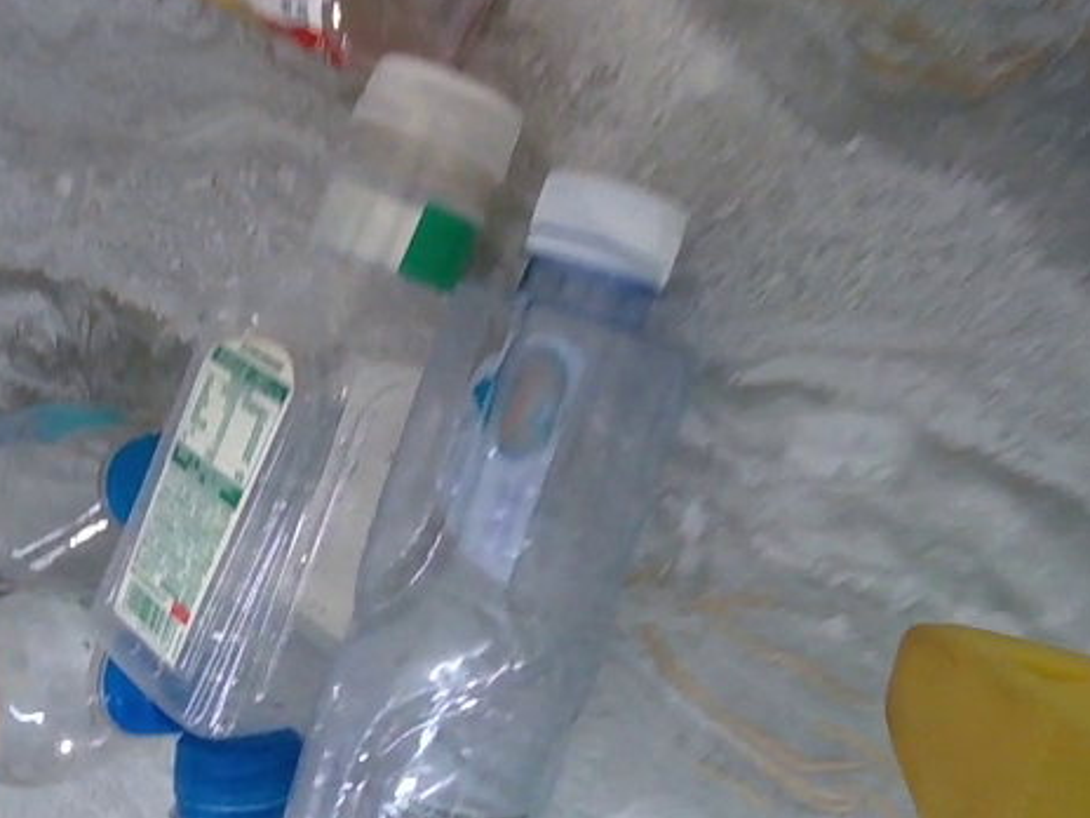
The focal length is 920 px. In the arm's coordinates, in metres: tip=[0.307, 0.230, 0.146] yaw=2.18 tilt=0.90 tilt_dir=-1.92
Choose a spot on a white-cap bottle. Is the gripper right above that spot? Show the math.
White-cap bottle: at (534, 497)
Spot straight below the gripper: (789, 613)
Error right in the image ≈ -0.033 m
Error up in the image ≈ 0.024 m
Image right, in the arm's axes = (cos(yaw), sin(yaw)) = (cos(2.18), sin(2.18)) = (-0.572, 0.820)
Image up, in the arm's axes = (-sin(yaw), cos(yaw)) = (-0.820, -0.572)
Move = error right × image right + error up × image up = -0.033 × (-0.572, 0.820) + 0.024 × (-0.820, -0.572) = (-0.001, -0.041) m
Target = tip + move = (0.307, 0.230) + (-0.001, -0.041) = (0.306, 0.189) m
Length of the move = √((-0.001)² + (-0.041)²) = 0.041 m
Lined up (within 0.02 m)? 0.041 ≥ 0.02, so no
